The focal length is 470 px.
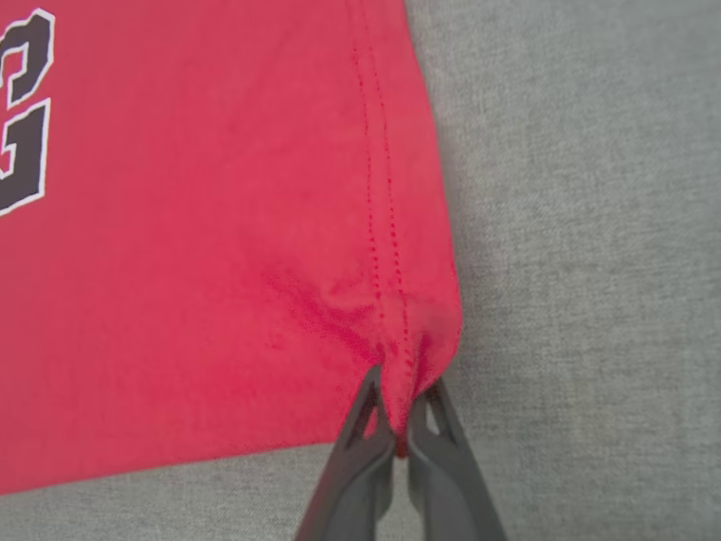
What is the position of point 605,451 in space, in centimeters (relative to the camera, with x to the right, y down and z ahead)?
(5.3, 3.9, 9.3)

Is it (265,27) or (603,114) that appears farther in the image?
(265,27)

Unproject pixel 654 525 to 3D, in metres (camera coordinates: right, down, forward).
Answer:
(0.061, 0.053, 0.087)

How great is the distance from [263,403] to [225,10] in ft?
0.396

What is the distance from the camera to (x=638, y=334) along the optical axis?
95 millimetres

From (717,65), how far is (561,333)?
0.067 meters

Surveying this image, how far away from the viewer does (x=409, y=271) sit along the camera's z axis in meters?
0.113

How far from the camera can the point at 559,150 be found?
0.111m

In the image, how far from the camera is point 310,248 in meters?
0.128

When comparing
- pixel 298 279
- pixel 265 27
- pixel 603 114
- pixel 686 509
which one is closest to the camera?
pixel 686 509

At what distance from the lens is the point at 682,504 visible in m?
0.085

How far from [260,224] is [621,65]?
0.099 m

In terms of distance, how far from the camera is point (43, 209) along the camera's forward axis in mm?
180

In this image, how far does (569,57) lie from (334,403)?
103 millimetres

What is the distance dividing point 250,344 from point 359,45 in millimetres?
88

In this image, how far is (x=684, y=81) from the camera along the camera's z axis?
10.3 centimetres

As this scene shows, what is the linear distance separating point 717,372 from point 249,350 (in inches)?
4.52

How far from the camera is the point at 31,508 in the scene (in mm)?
178

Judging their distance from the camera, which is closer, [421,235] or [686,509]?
[686,509]

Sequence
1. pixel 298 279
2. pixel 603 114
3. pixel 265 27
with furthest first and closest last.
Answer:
pixel 265 27, pixel 298 279, pixel 603 114

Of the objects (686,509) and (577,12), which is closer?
(686,509)

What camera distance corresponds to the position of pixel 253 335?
135mm

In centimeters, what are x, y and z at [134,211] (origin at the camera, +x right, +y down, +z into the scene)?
(-7.4, -1.9, 16.2)
